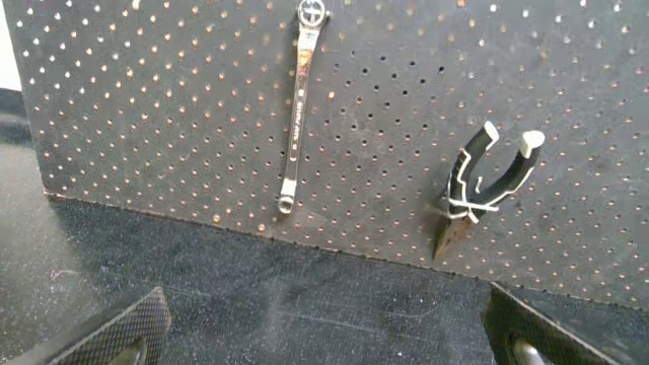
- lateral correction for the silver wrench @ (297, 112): Left.
